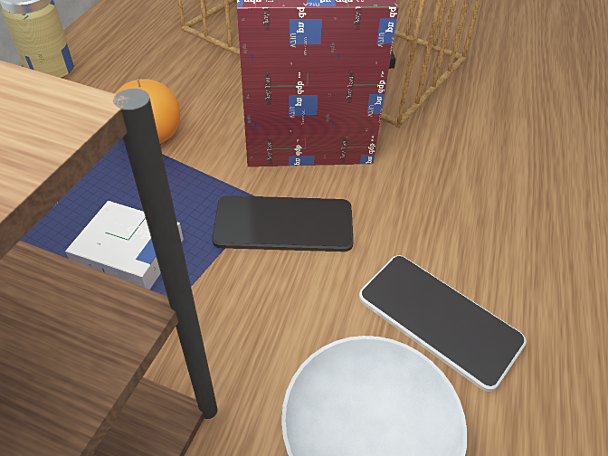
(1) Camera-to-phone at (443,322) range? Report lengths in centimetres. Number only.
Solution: 52.1
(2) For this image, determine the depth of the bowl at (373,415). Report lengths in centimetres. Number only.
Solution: 46.6
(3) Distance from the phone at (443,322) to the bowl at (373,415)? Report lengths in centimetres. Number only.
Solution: 11.5
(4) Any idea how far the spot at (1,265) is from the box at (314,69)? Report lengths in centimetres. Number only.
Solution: 34.9
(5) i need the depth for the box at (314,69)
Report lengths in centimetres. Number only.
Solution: 56.6
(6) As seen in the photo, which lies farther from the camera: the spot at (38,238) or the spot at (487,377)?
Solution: spot at (38,238)
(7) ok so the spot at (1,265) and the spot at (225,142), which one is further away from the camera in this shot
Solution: spot at (225,142)
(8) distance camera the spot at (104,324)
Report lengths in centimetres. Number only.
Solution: 33.2
